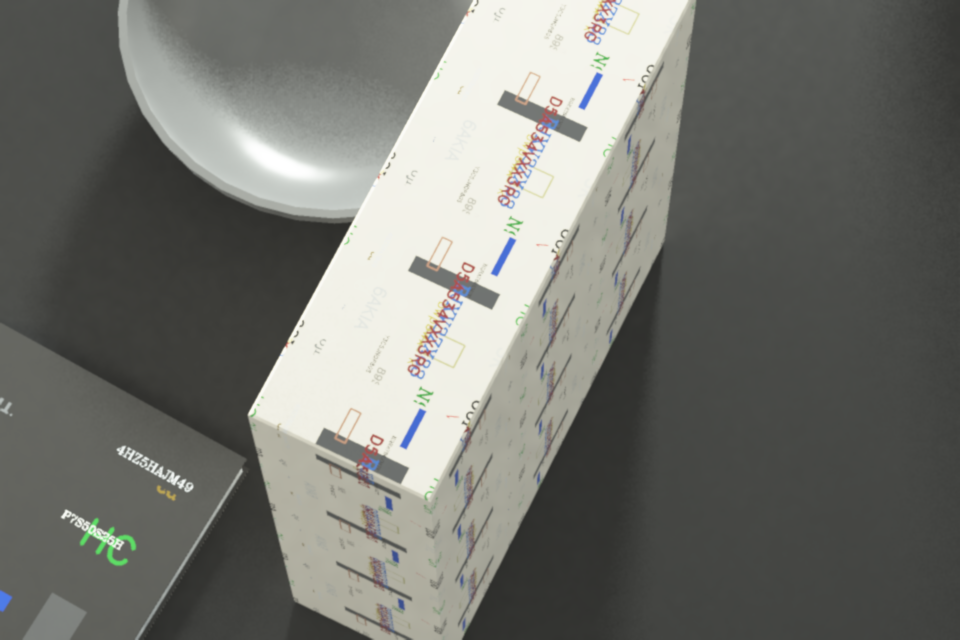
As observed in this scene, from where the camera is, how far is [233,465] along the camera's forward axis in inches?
42.59

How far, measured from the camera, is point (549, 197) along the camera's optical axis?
0.904 metres

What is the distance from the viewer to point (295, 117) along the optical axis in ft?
3.722

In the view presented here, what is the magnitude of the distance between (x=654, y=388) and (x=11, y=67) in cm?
26.2

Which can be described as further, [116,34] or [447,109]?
[116,34]

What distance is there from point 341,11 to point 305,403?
11.71 inches

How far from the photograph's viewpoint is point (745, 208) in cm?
112.6

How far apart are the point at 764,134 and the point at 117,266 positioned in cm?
23.6

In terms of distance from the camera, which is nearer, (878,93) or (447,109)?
(447,109)

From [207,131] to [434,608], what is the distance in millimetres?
222

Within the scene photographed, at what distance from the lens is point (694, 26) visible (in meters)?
1.150

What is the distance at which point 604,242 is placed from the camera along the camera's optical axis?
976 mm

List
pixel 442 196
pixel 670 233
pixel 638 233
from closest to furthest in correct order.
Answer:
pixel 442 196, pixel 638 233, pixel 670 233

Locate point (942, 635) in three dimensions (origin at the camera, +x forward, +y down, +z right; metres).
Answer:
(1.073, 0.107, 0.157)

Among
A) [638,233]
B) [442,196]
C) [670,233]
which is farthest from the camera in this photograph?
[670,233]

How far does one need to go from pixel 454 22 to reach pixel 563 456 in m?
0.168

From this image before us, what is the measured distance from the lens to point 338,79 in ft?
3.738

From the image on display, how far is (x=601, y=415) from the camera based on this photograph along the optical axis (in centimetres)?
110.0

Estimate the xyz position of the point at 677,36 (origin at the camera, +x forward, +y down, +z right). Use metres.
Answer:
(0.930, -0.084, 0.058)

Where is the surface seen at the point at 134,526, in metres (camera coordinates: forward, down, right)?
(1.075, 0.070, -0.118)

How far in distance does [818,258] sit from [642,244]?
8.3cm

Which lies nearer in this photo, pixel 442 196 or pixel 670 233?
pixel 442 196

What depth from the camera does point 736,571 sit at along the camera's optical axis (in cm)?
108.1
